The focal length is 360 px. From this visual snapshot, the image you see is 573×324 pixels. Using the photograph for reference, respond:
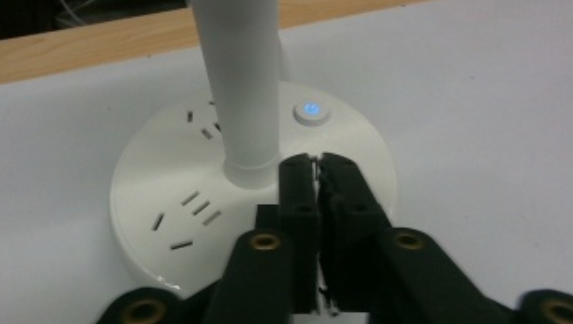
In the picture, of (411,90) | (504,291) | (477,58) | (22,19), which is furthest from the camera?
(22,19)

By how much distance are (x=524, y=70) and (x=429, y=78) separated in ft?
0.213

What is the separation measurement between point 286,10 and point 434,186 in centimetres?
21.9

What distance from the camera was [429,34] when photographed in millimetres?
265

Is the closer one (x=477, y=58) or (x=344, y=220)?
(x=344, y=220)

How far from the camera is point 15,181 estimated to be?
179 mm

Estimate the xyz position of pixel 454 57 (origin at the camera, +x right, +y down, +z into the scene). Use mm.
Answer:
(114, -71, 247)

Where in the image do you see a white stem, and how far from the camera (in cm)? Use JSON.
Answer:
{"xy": [239, 73], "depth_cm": 10.4}

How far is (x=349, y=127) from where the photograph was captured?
16.3 centimetres

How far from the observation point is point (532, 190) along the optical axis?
17.7 centimetres

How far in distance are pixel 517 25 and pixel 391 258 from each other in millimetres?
282

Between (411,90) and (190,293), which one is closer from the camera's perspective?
(190,293)

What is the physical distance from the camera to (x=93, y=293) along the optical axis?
0.142 meters

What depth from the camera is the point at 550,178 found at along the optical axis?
0.182m

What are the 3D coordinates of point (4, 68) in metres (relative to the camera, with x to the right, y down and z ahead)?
(-0.215, -0.071, 0.271)

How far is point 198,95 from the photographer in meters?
0.175

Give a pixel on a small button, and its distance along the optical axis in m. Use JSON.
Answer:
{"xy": [311, 112], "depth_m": 0.164}

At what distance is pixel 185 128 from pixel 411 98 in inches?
5.35

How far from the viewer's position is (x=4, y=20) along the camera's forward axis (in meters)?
1.105
